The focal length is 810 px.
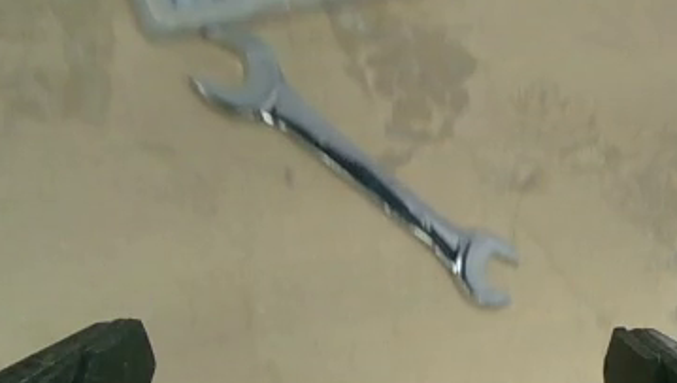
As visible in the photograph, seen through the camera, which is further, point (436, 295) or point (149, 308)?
point (436, 295)

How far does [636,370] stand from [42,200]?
317 mm

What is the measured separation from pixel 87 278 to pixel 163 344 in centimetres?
4.6

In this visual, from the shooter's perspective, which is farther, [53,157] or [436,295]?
[436,295]

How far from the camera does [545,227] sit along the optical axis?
19.93 inches

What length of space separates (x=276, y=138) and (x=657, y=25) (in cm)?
33.7

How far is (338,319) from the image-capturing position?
1.408 feet

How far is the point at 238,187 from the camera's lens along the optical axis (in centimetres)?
42.4

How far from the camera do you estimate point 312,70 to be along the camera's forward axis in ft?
1.512

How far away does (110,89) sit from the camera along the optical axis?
409 millimetres

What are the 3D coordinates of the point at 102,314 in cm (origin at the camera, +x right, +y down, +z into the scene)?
(-10.6, 5.6, 38.1)

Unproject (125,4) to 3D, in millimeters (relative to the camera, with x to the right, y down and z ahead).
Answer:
(-106, -94, 424)

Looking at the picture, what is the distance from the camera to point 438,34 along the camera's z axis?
19.96 inches

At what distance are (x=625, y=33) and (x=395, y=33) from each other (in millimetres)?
201

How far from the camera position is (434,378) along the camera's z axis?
445 millimetres

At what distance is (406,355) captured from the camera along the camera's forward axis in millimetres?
441

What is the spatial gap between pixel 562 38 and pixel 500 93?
7.7 centimetres

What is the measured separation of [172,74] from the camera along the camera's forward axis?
42.5 centimetres

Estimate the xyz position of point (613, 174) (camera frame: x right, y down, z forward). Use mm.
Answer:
(191, -12, 544)

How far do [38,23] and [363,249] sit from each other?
0.197 m
